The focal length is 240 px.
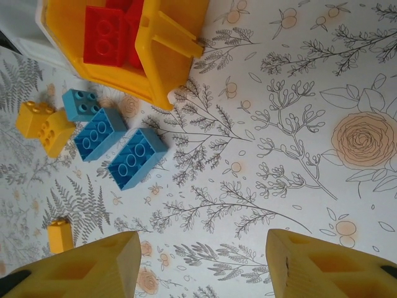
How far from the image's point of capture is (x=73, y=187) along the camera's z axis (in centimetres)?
32.8

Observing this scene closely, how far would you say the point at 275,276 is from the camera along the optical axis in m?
0.09

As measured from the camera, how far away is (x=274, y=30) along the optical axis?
0.628 ft

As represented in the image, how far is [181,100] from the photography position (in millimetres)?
237

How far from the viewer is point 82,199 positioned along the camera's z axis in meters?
0.32

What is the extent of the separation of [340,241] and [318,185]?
0.04 m

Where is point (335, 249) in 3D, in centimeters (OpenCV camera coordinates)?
(4.0, 3.0, 7.2)

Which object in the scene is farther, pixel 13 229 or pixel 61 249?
pixel 13 229

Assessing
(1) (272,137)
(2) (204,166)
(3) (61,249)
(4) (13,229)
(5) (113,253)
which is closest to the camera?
(5) (113,253)

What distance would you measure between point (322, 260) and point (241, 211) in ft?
0.47

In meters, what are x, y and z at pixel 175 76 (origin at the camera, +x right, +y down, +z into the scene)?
(-0.021, -0.063, 0.212)

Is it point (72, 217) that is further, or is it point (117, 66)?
point (72, 217)

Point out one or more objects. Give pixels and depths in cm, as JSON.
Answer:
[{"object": "loose blue legos", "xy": [137, 158], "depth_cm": 24.3}, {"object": "bench", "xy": [292, 112], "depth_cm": 18.9}]

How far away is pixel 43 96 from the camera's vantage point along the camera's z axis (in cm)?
35.0

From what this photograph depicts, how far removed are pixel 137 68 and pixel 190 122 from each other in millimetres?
68

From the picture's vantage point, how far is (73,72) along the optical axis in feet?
0.84

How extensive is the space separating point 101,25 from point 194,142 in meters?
0.13

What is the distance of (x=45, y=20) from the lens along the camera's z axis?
20.4 centimetres
